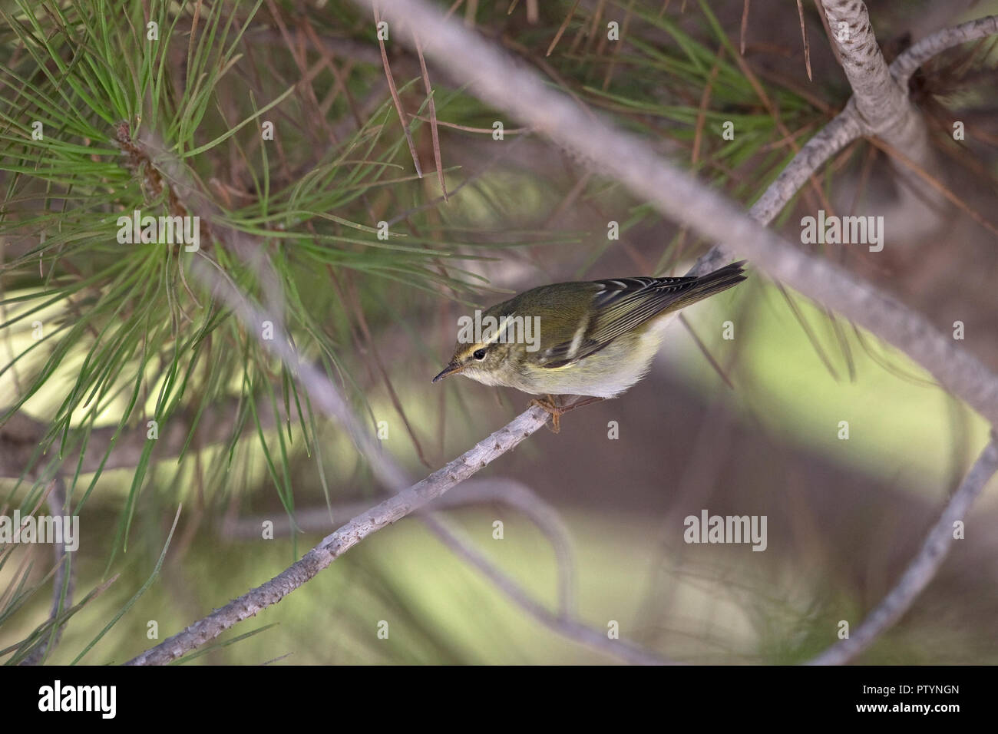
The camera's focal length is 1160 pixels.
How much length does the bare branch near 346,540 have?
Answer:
Approximately 12.6 cm.
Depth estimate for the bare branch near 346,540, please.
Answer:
About 30.0 cm.
